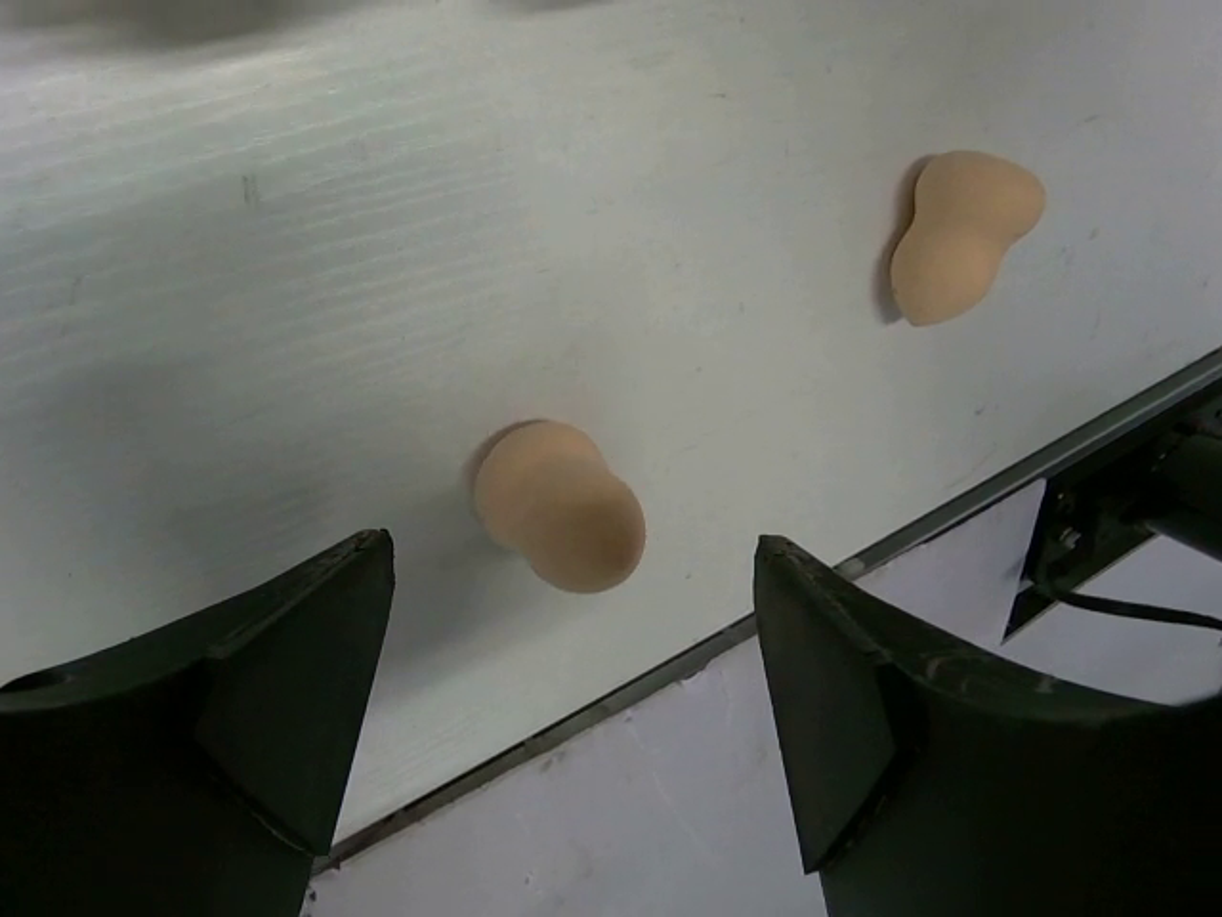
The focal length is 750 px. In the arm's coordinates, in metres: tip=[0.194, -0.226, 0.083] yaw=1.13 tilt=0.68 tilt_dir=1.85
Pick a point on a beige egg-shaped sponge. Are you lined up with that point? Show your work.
Beige egg-shaped sponge: at (554, 505)
Spot straight below the gripper: (443, 429)
Offset right in the picture ≈ 0.015 m
Offset up in the picture ≈ -0.011 m
Picture right, in the arm's axes = (cos(yaw), sin(yaw)) = (cos(1.13), sin(1.13)) = (0.427, 0.904)
Picture up, in the arm's axes = (-sin(yaw), cos(yaw)) = (-0.904, 0.427)
Move = offset right × picture right + offset up × picture up = 0.015 × (0.427, 0.904) + (-0.011) × (-0.904, 0.427) = (0.016, 0.009) m
New position = tip + move = (0.194, -0.226) + (0.016, 0.009) = (0.210, -0.217) m
Distance to move = √(0.016² + 0.009²) = 0.018 m
Lined up (within 0.02 m)? 0.018 < 0.02, so yes
